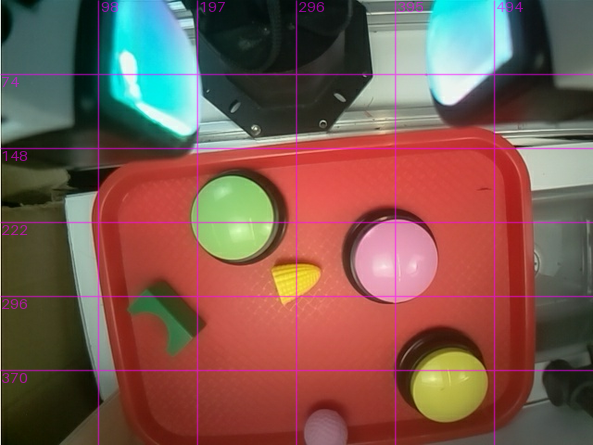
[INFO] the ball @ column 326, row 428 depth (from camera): 28 centimetres
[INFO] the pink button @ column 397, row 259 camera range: 26 centimetres
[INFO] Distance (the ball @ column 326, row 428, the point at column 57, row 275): 30 centimetres
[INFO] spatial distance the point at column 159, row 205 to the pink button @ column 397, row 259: 23 centimetres
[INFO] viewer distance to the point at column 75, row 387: 29 centimetres
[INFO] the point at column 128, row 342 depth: 30 centimetres
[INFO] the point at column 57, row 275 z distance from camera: 29 centimetres
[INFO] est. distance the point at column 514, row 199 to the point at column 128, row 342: 40 centimetres
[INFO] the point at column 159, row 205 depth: 30 centimetres
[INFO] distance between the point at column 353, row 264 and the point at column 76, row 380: 31 centimetres
